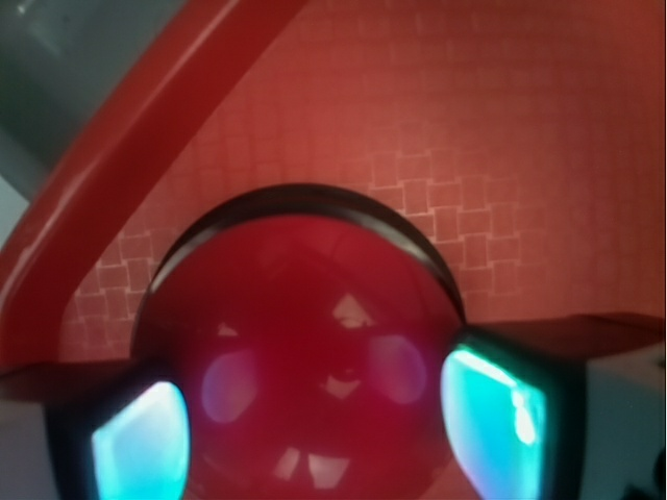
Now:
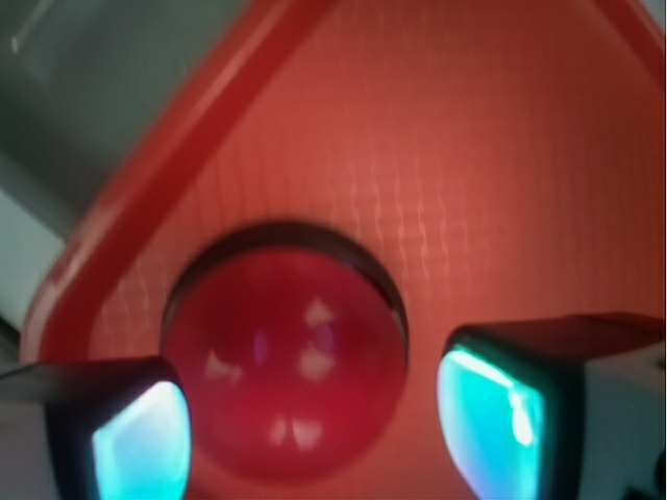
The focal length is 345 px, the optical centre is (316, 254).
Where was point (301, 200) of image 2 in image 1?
[329, 159]
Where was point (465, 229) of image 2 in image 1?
[538, 203]
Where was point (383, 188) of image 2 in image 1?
[434, 145]
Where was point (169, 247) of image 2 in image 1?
[158, 216]
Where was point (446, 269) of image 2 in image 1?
[514, 253]
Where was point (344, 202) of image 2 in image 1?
[384, 163]
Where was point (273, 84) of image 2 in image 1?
[296, 12]
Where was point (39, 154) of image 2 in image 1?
[13, 104]
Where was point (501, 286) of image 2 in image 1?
[581, 279]
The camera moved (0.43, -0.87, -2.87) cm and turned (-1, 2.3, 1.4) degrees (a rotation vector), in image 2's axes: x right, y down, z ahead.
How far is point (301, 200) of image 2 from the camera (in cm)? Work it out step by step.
Match in image 1: (329, 159)
Lens distortion: small
Corrected for the turn = (329, 159) rotated by (1, -2.3, -1.4) degrees = (313, 152)
Disparity in y = 152 - 200 = -48 px
Pixels from centre = 152 - 254 = -102 px
Depth = (focal length × move down - pixels from centre × move ahead) / disparity = (345 × (-0.87) - (-102) × (-2.87)) / (-48) = (-300.15 - 292.74) / (-48) = -592.89 / (-48) = 12.4 cm
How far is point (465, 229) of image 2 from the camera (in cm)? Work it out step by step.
Match in image 1: (538, 203)
Lens distortion: too large to triangulate
Estimated depth ≈ 12.7 cm
